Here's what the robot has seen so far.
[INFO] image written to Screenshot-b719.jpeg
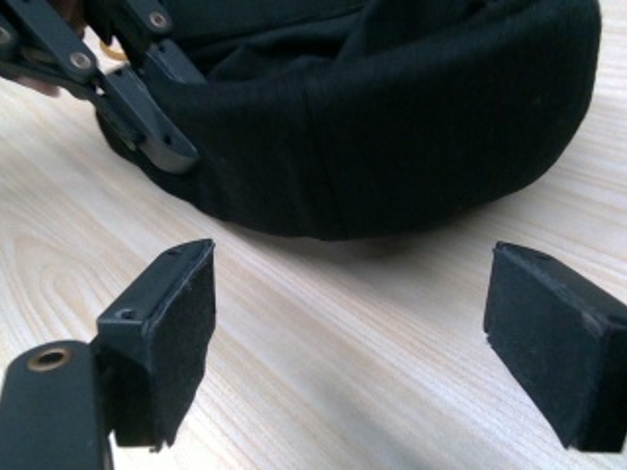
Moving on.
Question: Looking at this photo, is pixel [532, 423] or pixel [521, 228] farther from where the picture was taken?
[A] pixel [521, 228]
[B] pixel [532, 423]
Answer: [A] pixel [521, 228]

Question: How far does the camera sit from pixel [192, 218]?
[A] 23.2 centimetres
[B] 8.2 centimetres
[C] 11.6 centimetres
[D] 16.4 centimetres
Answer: [A] 23.2 centimetres

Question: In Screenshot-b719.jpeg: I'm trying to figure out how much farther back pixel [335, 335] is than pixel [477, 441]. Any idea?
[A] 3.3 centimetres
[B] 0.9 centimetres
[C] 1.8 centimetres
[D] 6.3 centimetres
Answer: [A] 3.3 centimetres

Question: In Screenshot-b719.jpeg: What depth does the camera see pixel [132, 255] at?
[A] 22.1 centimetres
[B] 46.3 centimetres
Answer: [A] 22.1 centimetres

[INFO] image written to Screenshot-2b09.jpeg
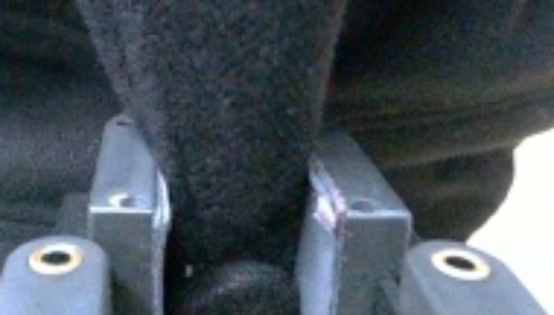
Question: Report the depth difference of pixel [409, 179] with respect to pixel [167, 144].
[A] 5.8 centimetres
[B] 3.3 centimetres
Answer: [A] 5.8 centimetres

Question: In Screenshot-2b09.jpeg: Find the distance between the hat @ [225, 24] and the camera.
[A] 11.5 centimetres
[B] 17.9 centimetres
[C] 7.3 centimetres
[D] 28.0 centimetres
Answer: [C] 7.3 centimetres

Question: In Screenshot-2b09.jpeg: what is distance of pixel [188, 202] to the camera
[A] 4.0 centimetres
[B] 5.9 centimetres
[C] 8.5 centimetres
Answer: [C] 8.5 centimetres

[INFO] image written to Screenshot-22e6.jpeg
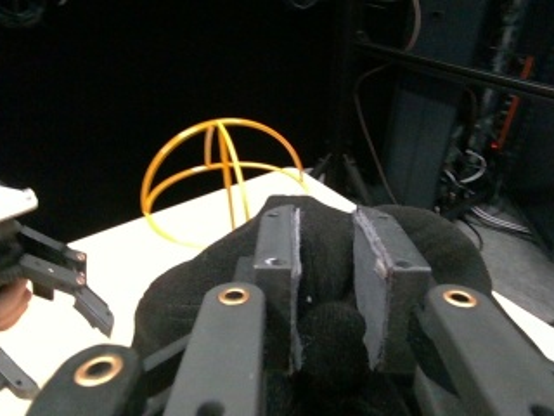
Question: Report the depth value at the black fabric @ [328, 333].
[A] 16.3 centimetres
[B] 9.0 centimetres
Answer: [B] 9.0 centimetres

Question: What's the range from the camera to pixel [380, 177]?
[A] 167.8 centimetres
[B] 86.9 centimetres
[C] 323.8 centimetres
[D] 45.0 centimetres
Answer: [A] 167.8 centimetres

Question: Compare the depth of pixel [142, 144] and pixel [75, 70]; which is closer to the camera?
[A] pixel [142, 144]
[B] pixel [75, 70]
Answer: [B] pixel [75, 70]

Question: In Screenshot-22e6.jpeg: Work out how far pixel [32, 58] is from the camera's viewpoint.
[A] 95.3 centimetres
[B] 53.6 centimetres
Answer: [A] 95.3 centimetres

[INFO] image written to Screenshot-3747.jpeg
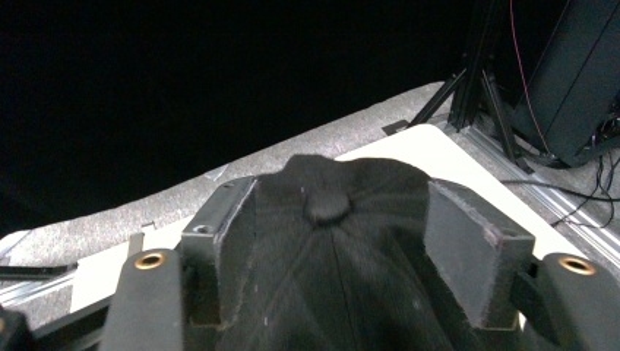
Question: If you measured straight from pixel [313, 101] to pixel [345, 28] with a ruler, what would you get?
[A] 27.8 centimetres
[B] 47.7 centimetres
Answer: [A] 27.8 centimetres

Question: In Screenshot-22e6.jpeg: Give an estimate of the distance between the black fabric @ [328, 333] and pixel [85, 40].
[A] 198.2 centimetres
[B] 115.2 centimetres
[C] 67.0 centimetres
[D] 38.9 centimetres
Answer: [B] 115.2 centimetres

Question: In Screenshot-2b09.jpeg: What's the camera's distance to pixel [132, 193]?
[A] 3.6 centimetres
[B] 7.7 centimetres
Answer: [B] 7.7 centimetres

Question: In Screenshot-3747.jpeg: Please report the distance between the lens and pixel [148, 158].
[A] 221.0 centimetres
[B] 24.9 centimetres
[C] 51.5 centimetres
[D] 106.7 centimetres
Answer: [D] 106.7 centimetres

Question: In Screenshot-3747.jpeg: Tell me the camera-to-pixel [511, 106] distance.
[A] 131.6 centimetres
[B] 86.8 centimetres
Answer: [A] 131.6 centimetres

